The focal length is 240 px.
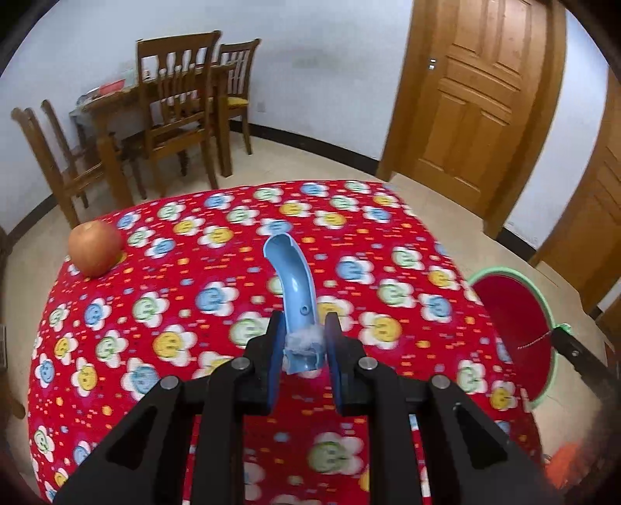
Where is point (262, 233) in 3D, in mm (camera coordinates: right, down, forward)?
(-53, -28, 278)

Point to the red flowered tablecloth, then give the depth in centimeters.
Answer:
[187,311], 20.0 centimeters

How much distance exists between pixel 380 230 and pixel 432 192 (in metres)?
1.582

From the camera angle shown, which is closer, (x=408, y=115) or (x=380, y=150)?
(x=408, y=115)

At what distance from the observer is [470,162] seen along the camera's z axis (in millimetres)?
1297

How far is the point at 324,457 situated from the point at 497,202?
1.789 m

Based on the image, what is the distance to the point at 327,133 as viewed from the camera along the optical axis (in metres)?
1.626

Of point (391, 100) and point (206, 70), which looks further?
point (391, 100)

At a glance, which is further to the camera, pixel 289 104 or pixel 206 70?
pixel 289 104

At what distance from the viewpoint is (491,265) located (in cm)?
111.5

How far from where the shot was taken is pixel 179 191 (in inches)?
51.53

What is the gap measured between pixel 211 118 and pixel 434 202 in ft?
5.073

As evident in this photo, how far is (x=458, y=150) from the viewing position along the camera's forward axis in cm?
130.3

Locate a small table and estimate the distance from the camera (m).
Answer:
[222,123], 1.173 m

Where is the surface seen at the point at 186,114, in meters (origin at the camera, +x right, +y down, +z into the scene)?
(-0.577, -0.679, 0.880)

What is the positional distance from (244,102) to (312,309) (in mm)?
1635

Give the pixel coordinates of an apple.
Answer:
(94, 248)

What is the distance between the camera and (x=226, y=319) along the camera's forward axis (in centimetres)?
19.9

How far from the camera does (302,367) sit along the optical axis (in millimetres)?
111

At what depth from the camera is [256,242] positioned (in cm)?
26.7
